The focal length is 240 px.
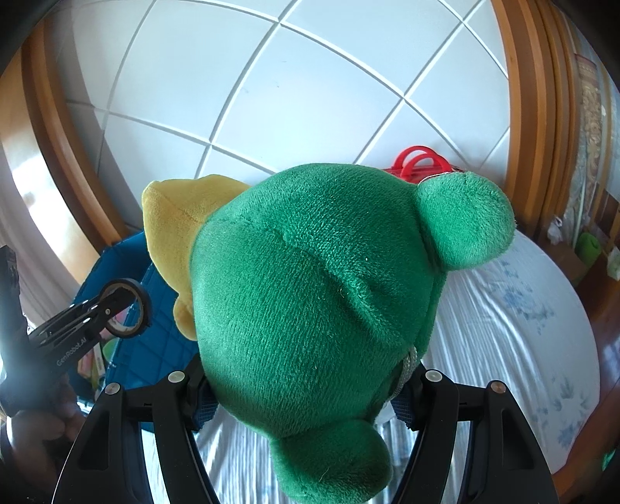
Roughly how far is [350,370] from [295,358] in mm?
16

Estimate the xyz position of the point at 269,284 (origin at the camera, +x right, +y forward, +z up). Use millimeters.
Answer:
(-10, 65, -5)

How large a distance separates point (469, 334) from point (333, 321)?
0.562m

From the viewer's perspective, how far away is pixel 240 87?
19.87 inches

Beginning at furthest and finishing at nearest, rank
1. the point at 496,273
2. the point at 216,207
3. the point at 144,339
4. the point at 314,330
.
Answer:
the point at 496,273
the point at 144,339
the point at 216,207
the point at 314,330

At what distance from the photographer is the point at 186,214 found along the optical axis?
9.1cm

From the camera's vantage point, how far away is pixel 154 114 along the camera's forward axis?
1.659 ft

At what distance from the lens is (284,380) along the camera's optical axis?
6.0 cm

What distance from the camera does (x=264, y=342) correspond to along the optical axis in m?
0.063

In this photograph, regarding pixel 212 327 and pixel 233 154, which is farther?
pixel 233 154

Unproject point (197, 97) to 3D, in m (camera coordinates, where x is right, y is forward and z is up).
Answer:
(-0.307, 0.503, 0.476)

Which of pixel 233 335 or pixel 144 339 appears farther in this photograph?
pixel 144 339

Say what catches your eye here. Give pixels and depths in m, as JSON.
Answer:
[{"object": "crate", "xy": [154, 333], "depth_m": 0.361}]

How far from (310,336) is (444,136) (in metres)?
0.845

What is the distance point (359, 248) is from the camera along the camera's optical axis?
0.208 feet

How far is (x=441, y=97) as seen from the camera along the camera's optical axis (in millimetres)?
521

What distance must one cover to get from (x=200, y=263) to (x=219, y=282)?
0.015 metres

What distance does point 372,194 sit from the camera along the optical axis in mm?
69
